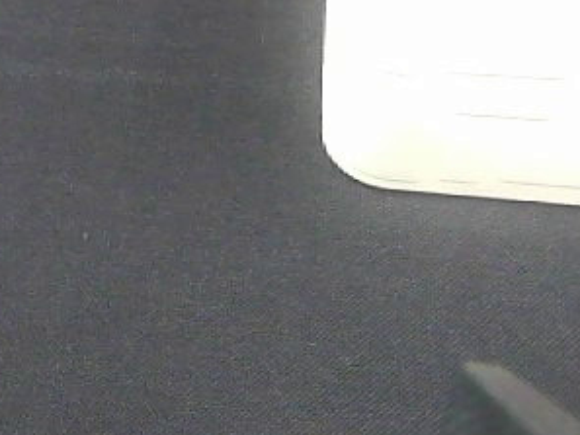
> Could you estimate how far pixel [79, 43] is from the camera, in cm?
48.8 cm.
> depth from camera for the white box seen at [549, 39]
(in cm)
37.0 cm.
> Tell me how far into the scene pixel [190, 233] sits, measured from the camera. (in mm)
425 mm.
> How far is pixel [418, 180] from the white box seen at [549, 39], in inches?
3.7 in.
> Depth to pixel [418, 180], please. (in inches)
17.4 in.
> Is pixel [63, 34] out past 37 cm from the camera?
Yep.
